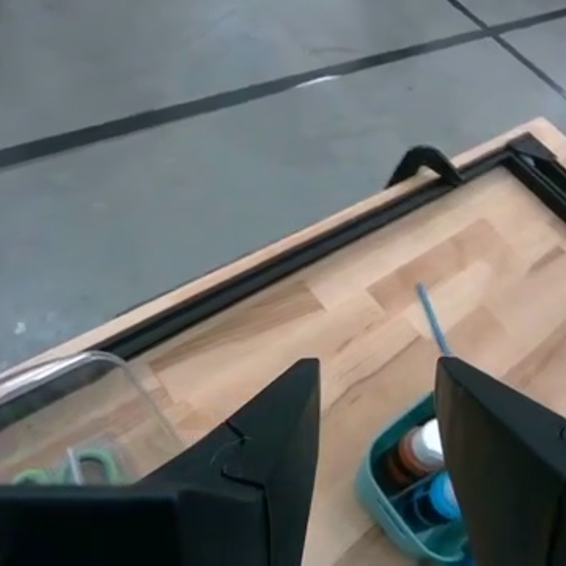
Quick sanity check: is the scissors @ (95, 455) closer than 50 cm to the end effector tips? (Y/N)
Y
